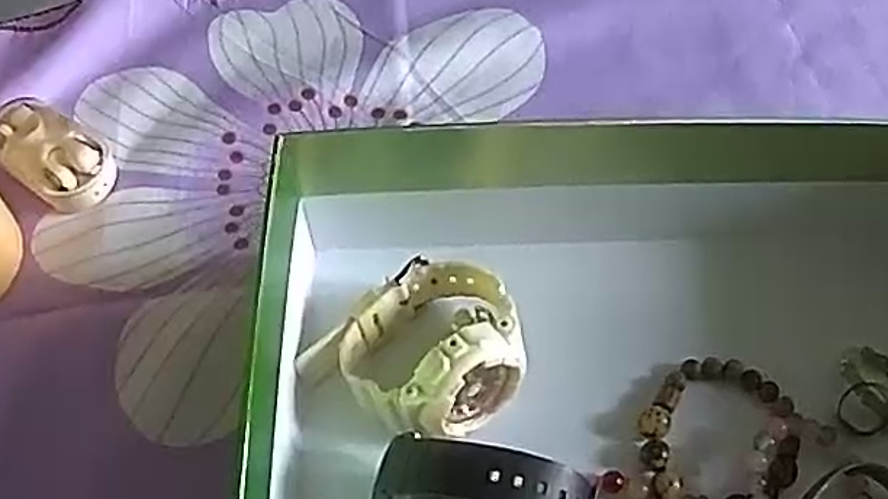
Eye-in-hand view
Q: Give your best guess for how wide the cream watch seen at 475,369 is. I need it in centimetres.
A: 6.5
Q: Depth of the cream watch seen at 475,369 from the viewer, in centimetres?
A: 29.0
